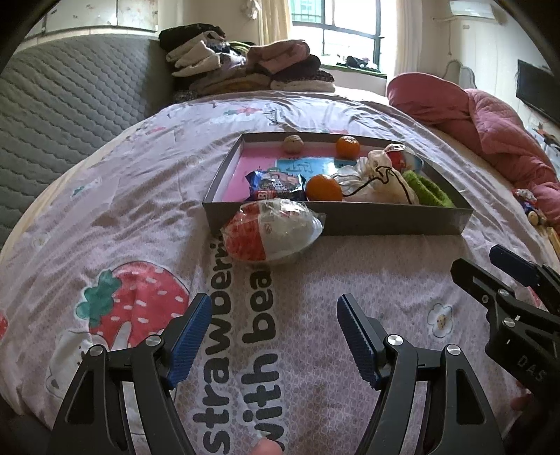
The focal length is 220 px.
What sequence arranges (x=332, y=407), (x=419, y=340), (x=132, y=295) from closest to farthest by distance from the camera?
1. (x=332, y=407)
2. (x=419, y=340)
3. (x=132, y=295)

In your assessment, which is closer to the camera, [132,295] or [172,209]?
[132,295]

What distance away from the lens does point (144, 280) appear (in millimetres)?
155

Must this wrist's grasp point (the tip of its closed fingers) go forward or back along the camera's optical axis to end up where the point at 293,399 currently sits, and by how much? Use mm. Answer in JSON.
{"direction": "back", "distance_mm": 29}

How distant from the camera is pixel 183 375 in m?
0.068

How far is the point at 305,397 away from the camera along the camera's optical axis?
102 millimetres

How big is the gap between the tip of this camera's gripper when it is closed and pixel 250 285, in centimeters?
3.4

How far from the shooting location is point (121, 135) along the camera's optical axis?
535mm

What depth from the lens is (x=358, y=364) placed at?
7.7cm

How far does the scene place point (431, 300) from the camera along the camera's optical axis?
0.137 metres

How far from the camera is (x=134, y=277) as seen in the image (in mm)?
156

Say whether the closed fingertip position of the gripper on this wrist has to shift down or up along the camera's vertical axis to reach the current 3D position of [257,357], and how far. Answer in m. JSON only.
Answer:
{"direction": "down", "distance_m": 0.038}

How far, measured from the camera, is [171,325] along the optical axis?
0.082 metres

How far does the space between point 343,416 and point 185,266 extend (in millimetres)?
163

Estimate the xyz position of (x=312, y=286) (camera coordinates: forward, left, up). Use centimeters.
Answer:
(15.5, -2.6, -3.4)

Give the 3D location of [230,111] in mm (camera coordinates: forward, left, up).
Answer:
(561, 139, 391)

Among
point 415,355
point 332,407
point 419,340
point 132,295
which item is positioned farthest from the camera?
point 132,295

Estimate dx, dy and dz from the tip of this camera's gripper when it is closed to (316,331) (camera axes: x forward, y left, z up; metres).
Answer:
(0.000, -0.026, -0.025)

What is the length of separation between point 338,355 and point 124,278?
0.181 metres

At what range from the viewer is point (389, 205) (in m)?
0.173

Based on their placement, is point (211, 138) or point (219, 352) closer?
point (219, 352)

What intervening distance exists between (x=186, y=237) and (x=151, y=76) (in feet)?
3.906

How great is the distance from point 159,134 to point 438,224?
613 mm

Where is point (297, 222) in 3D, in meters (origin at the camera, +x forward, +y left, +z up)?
(0.144, -0.014, 0.012)

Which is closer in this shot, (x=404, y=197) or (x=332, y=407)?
(x=332, y=407)

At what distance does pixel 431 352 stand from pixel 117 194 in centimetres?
38.2

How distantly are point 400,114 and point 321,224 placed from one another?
0.705 metres
